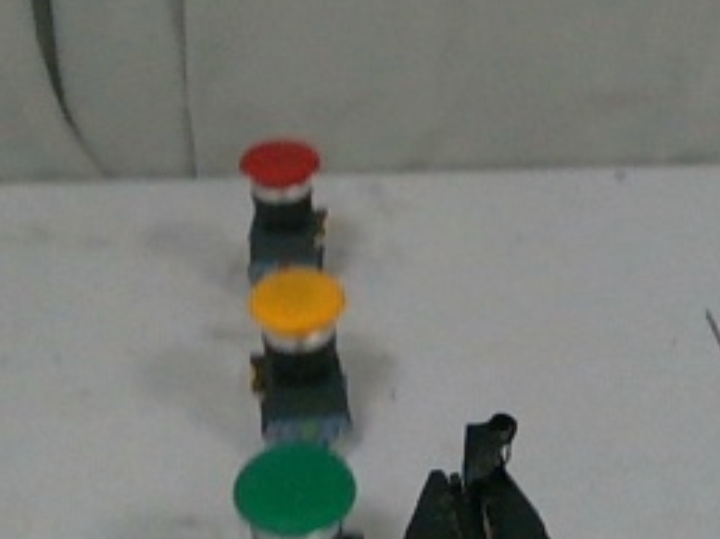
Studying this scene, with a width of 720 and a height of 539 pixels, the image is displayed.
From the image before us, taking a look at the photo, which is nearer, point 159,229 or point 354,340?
point 354,340

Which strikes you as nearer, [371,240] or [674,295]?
[674,295]

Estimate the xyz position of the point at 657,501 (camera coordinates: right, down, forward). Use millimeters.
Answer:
(116, 90, 436)

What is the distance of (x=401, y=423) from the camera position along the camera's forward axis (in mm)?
475

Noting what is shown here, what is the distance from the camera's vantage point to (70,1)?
566 millimetres

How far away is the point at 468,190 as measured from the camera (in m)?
0.634

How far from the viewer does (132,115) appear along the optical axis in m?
0.617

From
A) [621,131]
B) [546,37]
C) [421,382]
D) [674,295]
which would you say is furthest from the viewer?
[621,131]

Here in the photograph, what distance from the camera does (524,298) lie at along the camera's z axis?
54.9cm

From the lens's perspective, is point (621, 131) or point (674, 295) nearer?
point (674, 295)

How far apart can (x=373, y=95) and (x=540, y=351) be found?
0.182 meters

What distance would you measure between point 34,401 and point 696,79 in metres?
0.388

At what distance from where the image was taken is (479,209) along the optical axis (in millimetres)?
617

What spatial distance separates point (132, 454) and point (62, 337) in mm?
93

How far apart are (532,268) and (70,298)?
0.769 ft

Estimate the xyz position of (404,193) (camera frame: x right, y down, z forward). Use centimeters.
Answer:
(2.5, -4.4, 63.5)

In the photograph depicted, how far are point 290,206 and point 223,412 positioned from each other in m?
0.101

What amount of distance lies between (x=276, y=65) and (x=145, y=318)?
0.515 ft

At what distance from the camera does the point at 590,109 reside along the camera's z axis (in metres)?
0.623

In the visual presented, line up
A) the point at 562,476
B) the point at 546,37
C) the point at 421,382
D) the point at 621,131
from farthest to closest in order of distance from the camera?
1. the point at 621,131
2. the point at 546,37
3. the point at 421,382
4. the point at 562,476

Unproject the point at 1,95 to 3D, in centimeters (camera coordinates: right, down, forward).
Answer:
(-19.7, -9.5, 60.0)

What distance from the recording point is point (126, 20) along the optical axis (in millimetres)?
576

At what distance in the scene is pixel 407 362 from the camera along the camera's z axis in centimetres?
50.9
